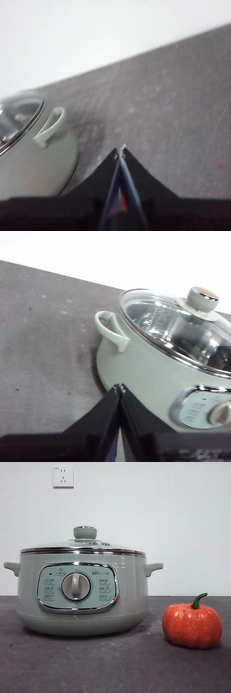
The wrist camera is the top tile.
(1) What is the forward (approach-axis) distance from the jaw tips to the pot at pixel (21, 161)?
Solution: 15.4 centimeters
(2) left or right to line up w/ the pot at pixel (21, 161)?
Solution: Left
